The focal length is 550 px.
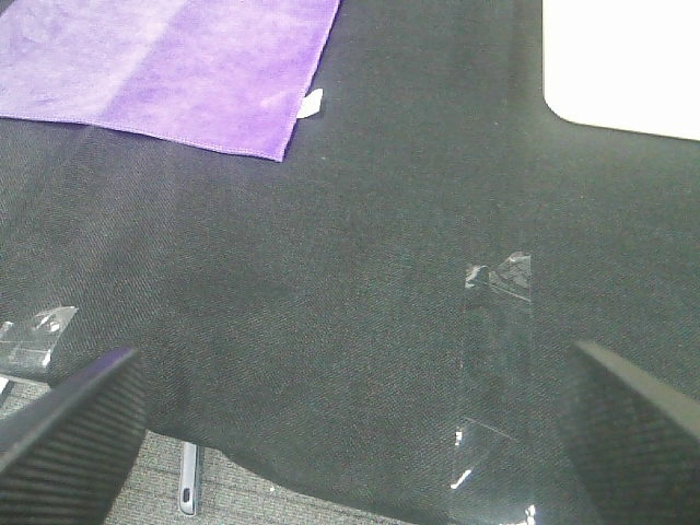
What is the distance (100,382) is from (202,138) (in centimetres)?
36.9

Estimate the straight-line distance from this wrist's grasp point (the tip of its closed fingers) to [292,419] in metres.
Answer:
0.211

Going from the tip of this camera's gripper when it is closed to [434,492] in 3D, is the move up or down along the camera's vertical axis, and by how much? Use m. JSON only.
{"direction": "down", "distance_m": 0.103}

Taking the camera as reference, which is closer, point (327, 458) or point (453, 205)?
point (327, 458)

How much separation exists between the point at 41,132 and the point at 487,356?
0.384 meters

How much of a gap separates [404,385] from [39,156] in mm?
329

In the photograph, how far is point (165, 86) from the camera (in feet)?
1.563

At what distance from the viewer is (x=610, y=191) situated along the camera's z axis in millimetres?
411

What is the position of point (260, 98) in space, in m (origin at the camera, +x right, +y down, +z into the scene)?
(-0.076, -0.124, 0.468)

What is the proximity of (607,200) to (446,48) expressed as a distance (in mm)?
203

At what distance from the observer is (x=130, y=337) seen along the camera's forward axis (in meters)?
0.344

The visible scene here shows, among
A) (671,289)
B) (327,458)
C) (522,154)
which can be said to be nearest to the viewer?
(327,458)

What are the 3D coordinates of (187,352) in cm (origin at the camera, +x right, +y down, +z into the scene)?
(-10.0, 6.7, 33.8)

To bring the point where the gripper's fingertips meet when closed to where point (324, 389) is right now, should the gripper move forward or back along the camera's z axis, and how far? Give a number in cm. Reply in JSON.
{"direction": "forward", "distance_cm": 20.6}

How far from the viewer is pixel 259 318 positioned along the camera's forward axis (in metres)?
0.352

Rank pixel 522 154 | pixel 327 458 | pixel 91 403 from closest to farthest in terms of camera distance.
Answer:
1. pixel 91 403
2. pixel 327 458
3. pixel 522 154

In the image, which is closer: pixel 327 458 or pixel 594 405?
pixel 594 405

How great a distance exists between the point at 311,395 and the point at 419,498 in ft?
0.267

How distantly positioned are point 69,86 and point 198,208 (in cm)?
18.6

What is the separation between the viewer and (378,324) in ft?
1.148

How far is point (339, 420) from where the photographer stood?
317 millimetres

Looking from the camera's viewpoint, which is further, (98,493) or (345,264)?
(345,264)

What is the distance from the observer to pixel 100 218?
39.7 cm

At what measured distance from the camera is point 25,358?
336 mm

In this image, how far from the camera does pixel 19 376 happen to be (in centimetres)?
33.1

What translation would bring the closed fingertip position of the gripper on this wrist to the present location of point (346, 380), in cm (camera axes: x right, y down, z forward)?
(-0.3, 5.1, 20.9)

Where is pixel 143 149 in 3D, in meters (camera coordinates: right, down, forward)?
(-0.163, -0.075, 0.436)
